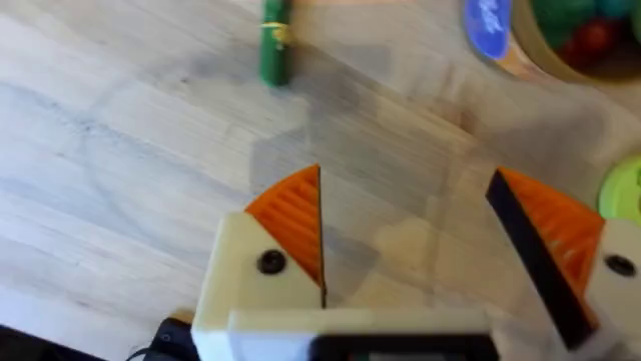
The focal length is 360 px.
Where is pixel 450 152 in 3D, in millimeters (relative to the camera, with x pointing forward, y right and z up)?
(349, 127, 30)

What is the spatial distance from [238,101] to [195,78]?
4.1 centimetres

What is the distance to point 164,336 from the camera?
1.116 feet

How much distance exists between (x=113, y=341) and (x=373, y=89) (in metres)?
0.337

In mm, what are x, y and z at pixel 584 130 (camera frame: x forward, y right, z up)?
(361, 264, 53)

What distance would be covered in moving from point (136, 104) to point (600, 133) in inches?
17.41

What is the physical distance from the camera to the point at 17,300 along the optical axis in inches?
12.88

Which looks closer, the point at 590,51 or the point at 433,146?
the point at 590,51

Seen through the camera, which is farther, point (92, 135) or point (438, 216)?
point (438, 216)

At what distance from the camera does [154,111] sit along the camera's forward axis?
31.9 centimetres

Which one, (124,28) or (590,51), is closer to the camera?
(590,51)

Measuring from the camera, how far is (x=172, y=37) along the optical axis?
0.314 metres

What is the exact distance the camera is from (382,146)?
342 mm

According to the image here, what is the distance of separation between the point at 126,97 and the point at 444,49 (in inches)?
11.32

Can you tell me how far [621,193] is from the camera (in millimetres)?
359

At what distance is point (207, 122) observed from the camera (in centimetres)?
32.4

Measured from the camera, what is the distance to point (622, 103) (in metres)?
0.362

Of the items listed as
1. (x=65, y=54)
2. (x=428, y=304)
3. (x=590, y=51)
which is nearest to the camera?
(x=590, y=51)

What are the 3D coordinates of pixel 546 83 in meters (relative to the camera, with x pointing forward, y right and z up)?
(0.351, 0.220, 0.097)

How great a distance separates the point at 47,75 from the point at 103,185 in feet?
0.331

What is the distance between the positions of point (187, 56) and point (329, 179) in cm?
16.5

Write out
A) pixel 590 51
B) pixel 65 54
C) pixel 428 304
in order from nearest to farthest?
pixel 590 51, pixel 65 54, pixel 428 304

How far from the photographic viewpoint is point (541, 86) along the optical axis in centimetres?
35.1
